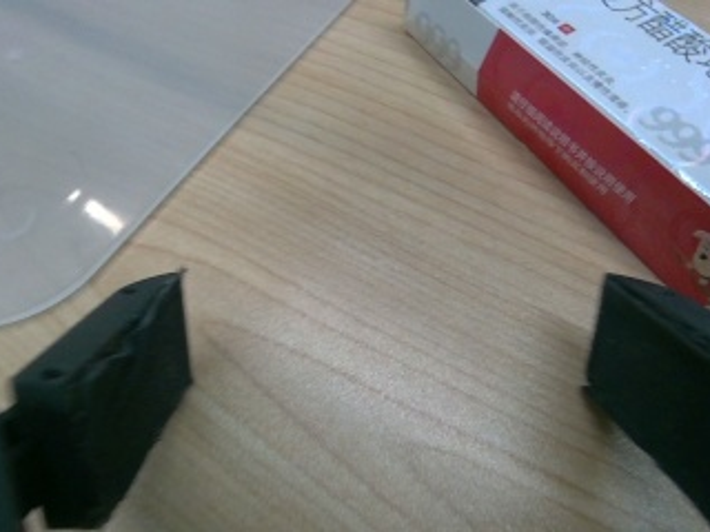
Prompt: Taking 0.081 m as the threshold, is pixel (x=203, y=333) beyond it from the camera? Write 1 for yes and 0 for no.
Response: 1

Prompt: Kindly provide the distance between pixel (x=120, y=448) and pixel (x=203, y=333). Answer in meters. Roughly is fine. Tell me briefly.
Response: Approximately 0.04 m.

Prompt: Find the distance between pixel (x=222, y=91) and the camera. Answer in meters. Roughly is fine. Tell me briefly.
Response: Roughly 0.14 m.

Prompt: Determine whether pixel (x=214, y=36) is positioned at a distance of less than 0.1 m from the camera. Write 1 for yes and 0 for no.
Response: 0

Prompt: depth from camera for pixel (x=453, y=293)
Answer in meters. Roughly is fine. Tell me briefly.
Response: Maybe 0.11 m.

